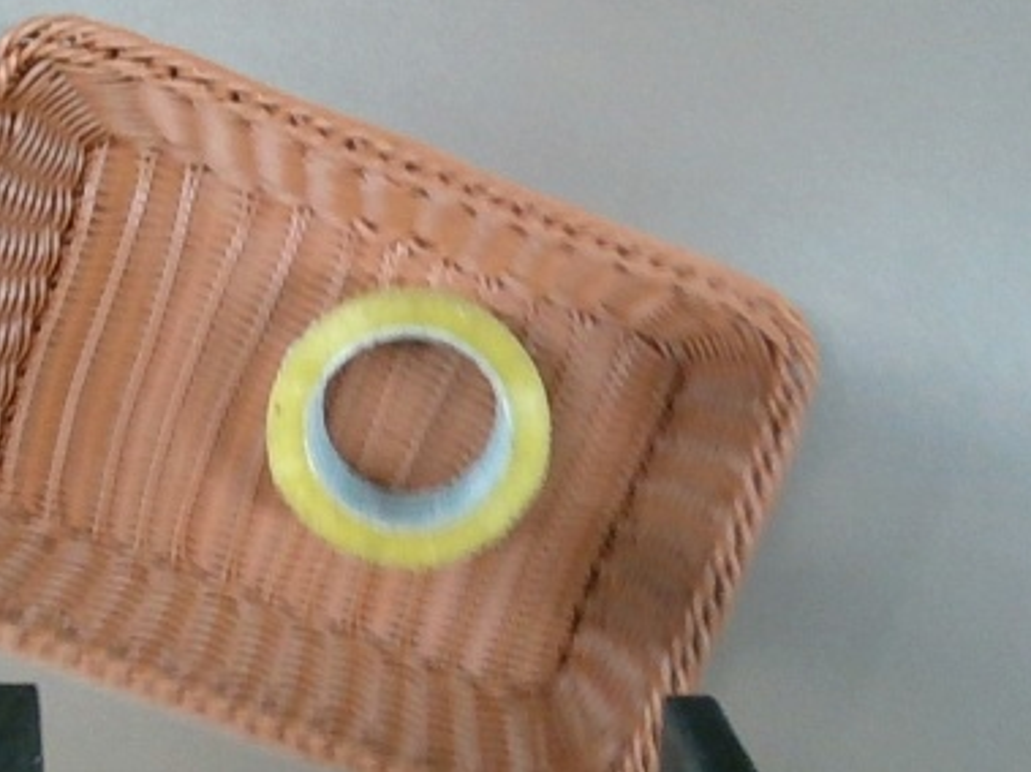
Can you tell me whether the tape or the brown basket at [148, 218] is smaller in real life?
the tape
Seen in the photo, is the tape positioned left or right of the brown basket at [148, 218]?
right
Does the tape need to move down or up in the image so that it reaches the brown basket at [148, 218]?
up
